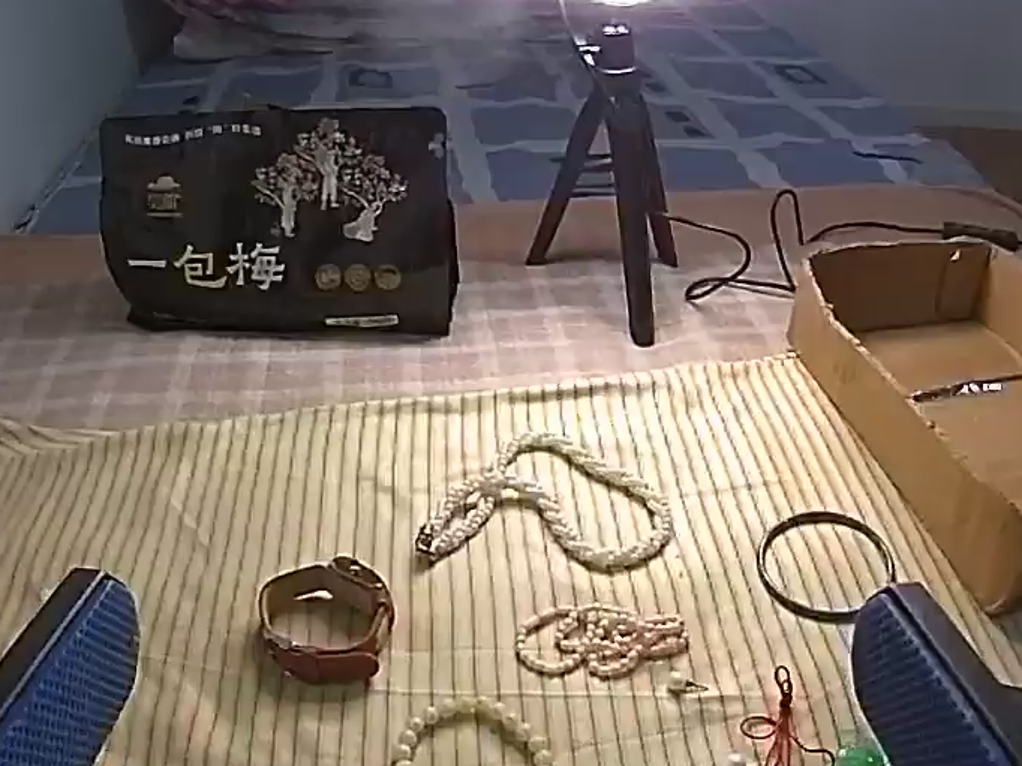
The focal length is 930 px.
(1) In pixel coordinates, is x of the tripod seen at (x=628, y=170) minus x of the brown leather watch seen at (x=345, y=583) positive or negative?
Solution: Positive
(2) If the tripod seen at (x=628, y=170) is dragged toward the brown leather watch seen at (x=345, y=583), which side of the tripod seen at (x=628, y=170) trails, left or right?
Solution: Right
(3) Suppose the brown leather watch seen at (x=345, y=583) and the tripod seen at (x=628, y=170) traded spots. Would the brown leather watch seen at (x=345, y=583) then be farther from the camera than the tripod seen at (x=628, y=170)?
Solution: Yes
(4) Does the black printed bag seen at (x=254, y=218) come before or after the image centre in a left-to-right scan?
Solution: Before
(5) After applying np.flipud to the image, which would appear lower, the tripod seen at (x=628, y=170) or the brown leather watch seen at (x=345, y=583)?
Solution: The tripod
